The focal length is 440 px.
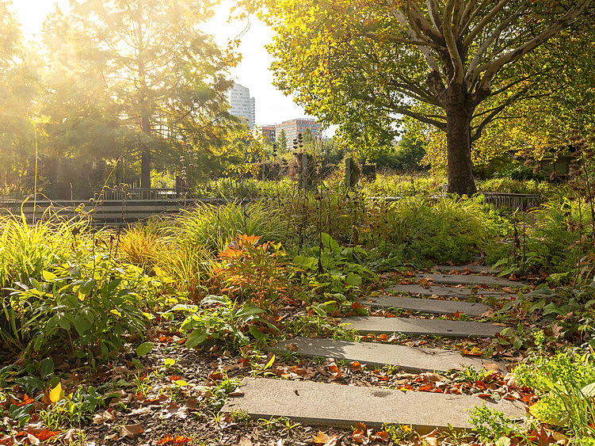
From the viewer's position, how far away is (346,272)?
4908mm

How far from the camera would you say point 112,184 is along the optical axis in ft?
56.0

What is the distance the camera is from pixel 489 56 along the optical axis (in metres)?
11.9

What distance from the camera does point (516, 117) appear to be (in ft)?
49.9

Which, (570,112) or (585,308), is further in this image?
(570,112)

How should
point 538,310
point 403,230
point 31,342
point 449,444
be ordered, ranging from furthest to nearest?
1. point 403,230
2. point 538,310
3. point 31,342
4. point 449,444

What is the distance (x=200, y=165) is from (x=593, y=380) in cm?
1792

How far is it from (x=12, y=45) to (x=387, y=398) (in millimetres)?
22863

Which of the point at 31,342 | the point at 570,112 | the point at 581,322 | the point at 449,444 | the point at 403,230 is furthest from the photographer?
the point at 570,112

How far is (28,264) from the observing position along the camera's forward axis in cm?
293

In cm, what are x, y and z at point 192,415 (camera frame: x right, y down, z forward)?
(-56, 103, 239)

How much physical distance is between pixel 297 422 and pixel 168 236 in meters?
3.96

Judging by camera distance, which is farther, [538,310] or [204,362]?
[538,310]

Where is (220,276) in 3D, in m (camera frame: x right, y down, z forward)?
(-0.72, 0.50, 4.16)

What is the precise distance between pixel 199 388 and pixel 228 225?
2.78 meters

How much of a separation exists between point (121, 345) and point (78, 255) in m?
0.71

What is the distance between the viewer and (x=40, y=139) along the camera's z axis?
17.6m

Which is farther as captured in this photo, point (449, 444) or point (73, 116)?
point (73, 116)

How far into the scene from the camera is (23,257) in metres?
2.96

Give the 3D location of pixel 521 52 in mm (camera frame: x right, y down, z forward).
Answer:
(4681, -3569, 9351)

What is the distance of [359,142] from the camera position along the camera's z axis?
12.7 meters

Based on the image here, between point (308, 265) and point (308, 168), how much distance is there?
2.61 meters

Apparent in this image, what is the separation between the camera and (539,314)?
3.66 meters
